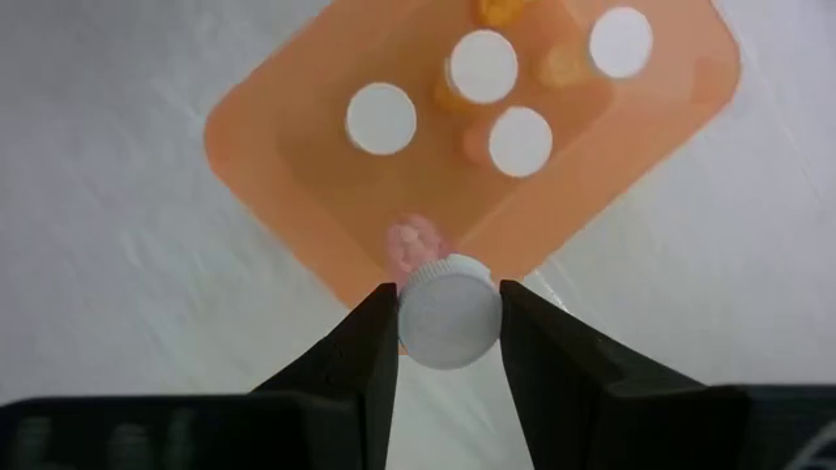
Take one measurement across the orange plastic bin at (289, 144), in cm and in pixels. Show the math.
Actual size ≈ 22.0 cm
Edges: (207, 153), (670, 153)
Apparent size = 670 − 207 = 463 px
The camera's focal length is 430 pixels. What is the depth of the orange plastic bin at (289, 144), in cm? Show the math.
Depth = focal length × actual size / apparent size = 430 × 22.0 / 463 = 20.4 cm
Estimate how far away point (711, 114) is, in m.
0.177
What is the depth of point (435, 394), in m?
0.257
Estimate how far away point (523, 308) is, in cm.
9.1
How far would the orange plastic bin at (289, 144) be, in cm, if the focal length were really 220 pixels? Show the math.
Depth = focal length × actual size / apparent size = 220 × 22.0 / 463 = 10.5 cm
